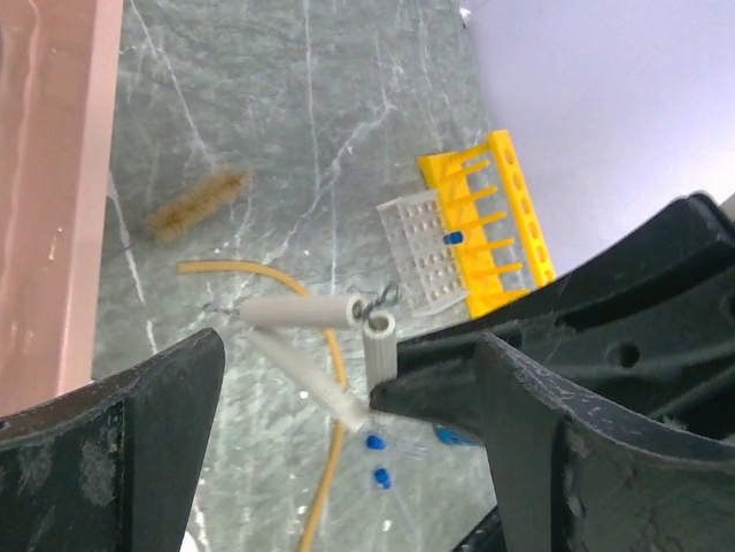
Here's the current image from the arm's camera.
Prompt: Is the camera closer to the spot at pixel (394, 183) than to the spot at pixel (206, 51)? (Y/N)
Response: N.

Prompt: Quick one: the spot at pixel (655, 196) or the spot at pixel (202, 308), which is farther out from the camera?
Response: spot at pixel (655, 196)

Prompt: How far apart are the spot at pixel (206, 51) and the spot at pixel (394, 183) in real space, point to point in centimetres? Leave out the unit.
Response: 24.8

